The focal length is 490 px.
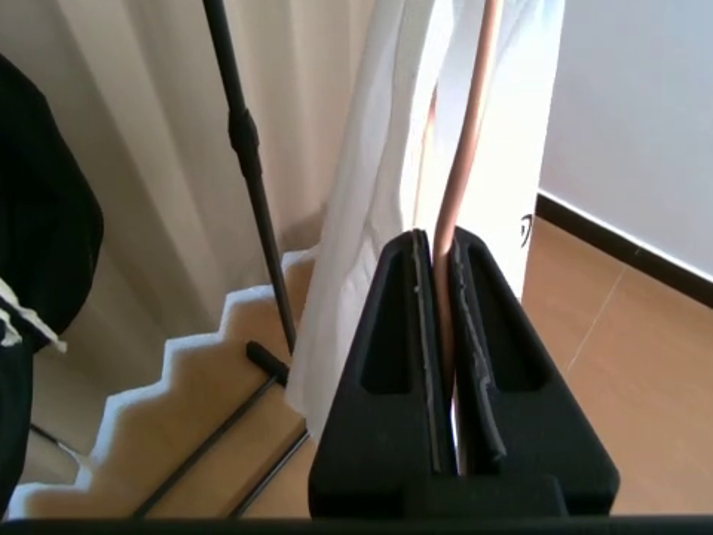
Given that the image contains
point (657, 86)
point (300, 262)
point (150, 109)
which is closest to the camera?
point (150, 109)

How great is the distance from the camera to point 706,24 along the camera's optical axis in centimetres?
91.1

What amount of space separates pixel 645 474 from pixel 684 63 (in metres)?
0.927

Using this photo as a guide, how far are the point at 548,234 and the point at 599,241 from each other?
0.154 m

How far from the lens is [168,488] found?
1.070 meters

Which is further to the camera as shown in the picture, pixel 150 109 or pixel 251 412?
pixel 251 412

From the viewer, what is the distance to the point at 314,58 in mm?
1051

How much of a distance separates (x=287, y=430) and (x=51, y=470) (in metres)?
0.486

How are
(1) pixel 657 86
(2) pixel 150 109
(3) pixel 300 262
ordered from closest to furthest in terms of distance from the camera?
(2) pixel 150 109
(1) pixel 657 86
(3) pixel 300 262

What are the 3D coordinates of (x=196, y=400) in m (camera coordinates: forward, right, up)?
(1.201, -0.385, -0.324)

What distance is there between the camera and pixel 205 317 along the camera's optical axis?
1.246m

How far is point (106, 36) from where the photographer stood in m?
0.668

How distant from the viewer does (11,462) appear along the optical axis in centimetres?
45.2

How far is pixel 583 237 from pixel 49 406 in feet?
4.761

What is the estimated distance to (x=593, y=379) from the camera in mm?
1191

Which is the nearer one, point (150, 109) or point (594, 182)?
point (150, 109)

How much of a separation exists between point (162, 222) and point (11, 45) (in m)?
0.409

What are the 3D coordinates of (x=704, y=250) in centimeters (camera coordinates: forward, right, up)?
(119.3, 92.6, 4.5)

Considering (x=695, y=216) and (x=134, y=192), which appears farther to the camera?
(x=695, y=216)

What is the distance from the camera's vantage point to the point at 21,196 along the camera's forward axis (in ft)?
1.620

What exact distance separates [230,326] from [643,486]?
1.086m

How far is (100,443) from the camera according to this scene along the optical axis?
1142 mm

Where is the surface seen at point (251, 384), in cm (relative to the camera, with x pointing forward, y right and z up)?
(122.3, -25.8, -29.2)
